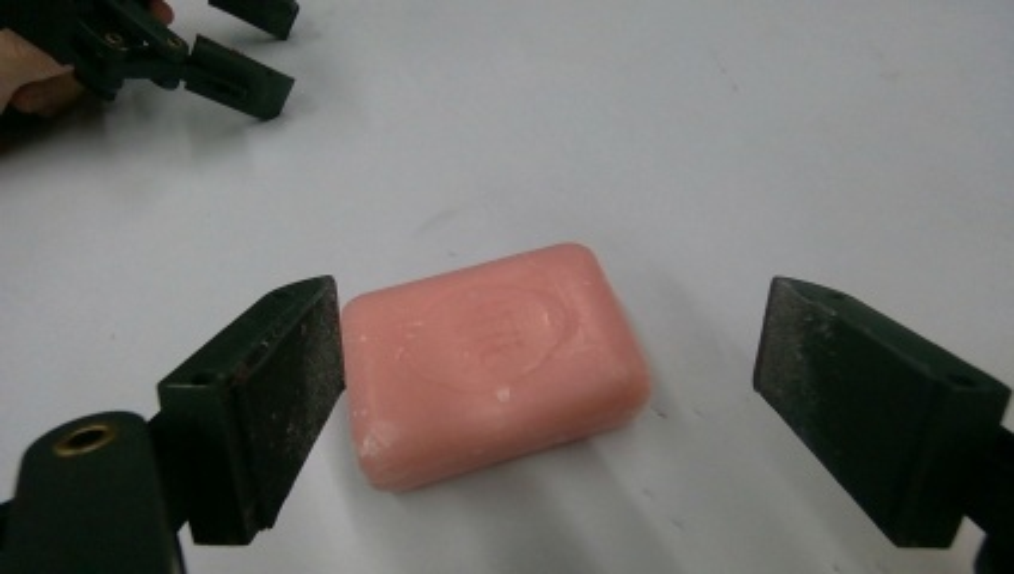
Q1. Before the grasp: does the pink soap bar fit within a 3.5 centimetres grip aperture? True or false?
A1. False.

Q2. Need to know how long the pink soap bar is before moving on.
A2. 7.4 centimetres.

